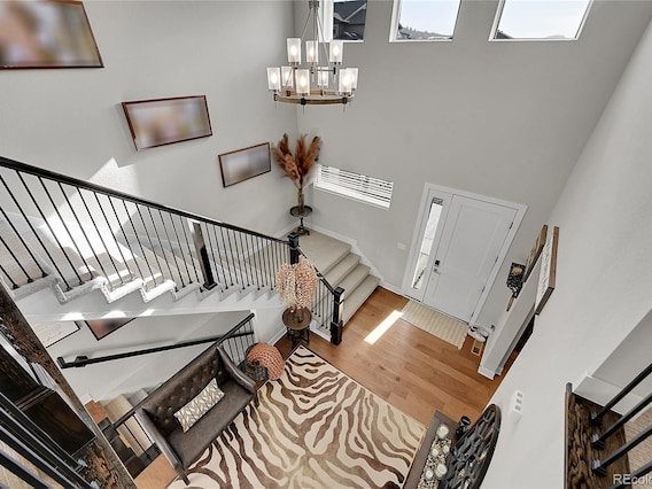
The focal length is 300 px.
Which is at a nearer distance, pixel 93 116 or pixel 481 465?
pixel 481 465

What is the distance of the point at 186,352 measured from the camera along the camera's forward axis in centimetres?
449

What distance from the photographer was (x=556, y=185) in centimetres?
355

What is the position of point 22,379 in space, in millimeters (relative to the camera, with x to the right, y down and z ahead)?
(-1065, 473, 1017)

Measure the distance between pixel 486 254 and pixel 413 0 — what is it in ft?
11.4

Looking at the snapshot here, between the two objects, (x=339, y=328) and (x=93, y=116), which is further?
(x=339, y=328)

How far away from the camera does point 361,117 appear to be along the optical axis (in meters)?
4.65

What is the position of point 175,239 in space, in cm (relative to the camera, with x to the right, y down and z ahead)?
(-211, -7, 409)

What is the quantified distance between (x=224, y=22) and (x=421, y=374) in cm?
539

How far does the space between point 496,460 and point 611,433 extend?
4.11ft

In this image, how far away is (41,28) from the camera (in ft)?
8.13

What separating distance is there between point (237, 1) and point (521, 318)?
5.30 meters

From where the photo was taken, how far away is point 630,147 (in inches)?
71.7

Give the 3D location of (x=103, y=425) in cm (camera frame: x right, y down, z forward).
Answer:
(-258, 210, 339)

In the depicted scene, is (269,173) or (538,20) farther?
(269,173)

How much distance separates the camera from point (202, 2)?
3.43 meters

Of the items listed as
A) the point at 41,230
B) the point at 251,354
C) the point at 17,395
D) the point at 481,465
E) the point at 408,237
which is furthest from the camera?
the point at 408,237

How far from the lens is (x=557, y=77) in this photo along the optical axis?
3.18 metres

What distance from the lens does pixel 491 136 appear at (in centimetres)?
376

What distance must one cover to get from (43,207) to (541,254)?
5202mm

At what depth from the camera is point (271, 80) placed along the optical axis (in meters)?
2.74

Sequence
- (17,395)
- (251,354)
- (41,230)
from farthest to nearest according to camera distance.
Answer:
(251,354) → (41,230) → (17,395)

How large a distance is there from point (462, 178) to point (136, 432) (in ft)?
18.6
